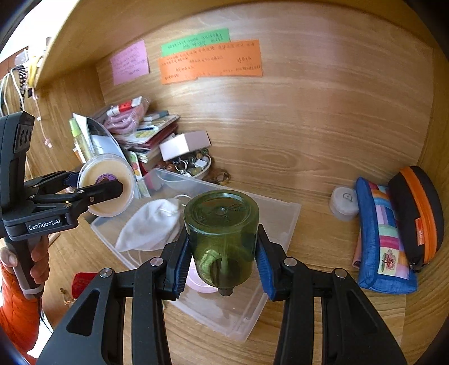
Jaw opening for the green bottle seen at (222, 219)? Give it in millimeters.
The green bottle seen at (222, 219): about 39 mm.

Tell me the distance between the camera and the green bottle seen at (222, 219). Give it in millimeters.
That's 98 mm.

how far between the green bottle seen at (222, 219) and the translucent rectangular plastic bin seen at (233, 316)
Give it in millimeters.
Estimated: 157 mm.

